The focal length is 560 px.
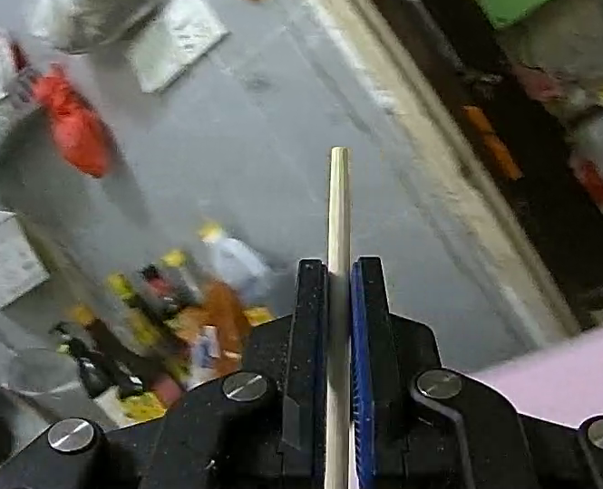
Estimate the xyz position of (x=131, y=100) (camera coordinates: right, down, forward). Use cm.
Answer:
(-27.8, -22.4, 85.2)

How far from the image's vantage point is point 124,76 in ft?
2.734

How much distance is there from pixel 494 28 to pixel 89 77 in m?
1.308

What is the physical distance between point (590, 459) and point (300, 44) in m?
0.696

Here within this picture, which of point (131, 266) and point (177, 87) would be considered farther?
point (131, 266)

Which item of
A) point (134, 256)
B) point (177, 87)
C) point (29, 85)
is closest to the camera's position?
point (177, 87)

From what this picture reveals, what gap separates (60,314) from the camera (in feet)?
3.389

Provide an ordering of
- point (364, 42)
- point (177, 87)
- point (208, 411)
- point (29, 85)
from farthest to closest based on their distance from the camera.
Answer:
1. point (29, 85)
2. point (177, 87)
3. point (364, 42)
4. point (208, 411)

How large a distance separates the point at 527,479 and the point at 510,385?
17.28 inches

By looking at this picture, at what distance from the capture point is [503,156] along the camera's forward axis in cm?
143.1

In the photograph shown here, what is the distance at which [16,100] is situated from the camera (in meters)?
0.852

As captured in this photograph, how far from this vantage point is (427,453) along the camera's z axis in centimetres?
7.5

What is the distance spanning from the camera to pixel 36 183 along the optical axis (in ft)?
3.477

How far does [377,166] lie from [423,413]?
0.678m

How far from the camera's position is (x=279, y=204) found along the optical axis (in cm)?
83.2

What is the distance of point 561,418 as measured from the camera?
1.319ft

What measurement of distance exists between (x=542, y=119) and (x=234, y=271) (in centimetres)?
103.0

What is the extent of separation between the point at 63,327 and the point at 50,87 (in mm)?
419

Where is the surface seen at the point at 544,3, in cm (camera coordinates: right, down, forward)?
(84.0, -80.2, 165.0)

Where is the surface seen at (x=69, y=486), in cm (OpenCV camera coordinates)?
(-3.0, 3.3, 6.3)

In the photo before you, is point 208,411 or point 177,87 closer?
point 208,411

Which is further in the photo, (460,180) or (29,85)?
(29,85)

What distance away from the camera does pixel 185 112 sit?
2.687 ft
